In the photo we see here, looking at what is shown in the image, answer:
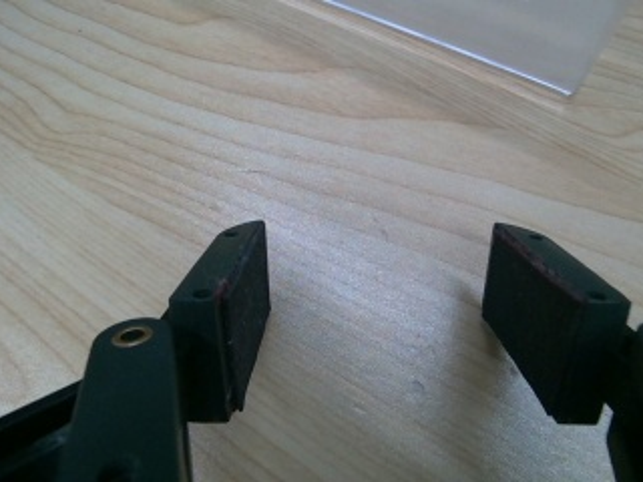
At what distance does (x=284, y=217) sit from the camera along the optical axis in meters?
0.128

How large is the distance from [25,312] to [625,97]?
0.200 meters

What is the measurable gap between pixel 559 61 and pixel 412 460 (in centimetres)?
14.8

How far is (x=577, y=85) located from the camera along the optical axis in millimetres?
151

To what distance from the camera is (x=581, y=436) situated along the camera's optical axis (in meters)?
0.097

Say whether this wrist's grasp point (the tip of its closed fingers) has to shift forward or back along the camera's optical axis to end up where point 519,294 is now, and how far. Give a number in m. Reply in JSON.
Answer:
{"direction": "back", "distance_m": 0.030}

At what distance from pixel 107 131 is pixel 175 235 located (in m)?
0.049

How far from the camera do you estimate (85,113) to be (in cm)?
14.9

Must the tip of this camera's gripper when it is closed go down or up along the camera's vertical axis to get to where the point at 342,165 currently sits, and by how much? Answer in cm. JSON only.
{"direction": "up", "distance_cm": 3.0}

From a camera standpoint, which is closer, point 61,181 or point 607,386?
point 607,386

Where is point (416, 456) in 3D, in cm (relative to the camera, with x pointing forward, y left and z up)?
(9.7, -2.2, -4.9)

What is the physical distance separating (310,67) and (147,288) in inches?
3.74

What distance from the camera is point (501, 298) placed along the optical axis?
8.9cm

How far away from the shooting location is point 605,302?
6.4 centimetres

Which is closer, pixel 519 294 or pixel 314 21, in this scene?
pixel 519 294

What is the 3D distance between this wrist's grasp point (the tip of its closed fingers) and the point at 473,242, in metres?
0.032

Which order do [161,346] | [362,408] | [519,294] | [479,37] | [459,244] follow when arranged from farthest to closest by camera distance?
1. [479,37]
2. [459,244]
3. [362,408]
4. [519,294]
5. [161,346]

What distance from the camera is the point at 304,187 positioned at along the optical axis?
0.437 ft

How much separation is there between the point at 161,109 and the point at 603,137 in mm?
148

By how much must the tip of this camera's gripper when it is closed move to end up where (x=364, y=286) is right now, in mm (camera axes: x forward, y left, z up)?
(6, 3, -6)

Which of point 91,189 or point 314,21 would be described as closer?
point 91,189

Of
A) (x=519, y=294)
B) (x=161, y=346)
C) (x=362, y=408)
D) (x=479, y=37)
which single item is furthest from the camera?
(x=479, y=37)

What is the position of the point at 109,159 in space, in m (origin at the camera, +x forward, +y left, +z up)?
(0.140, 0.066, 0.026)

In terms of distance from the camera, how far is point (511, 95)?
150 mm

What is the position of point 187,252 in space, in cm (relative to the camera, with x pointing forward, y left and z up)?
(12.4, 3.7, -0.3)

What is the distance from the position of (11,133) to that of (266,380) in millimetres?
118

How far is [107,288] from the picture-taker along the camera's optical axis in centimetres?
11.9
